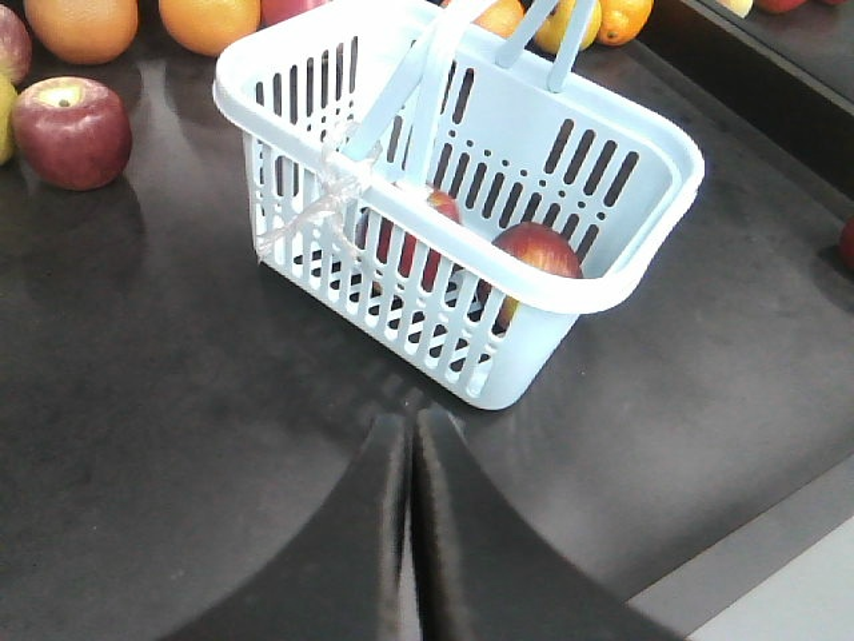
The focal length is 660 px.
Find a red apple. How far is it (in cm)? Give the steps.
Location: (70, 119)
Endpoints: (58, 77), (86, 189)
Size in the image = √((86 − 58)² + (189 − 77)²) = 115 px
Real size ≈ 8.4 cm
Distance = focal length × real size / size in the image = 660 × 8.4 / 115 = 48.2 cm
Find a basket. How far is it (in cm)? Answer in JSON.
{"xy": [511, 139], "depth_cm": 49.4}
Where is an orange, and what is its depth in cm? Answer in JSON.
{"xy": [84, 32], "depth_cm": 58.5}
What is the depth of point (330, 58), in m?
0.469
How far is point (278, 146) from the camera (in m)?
0.370
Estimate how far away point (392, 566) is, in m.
0.072
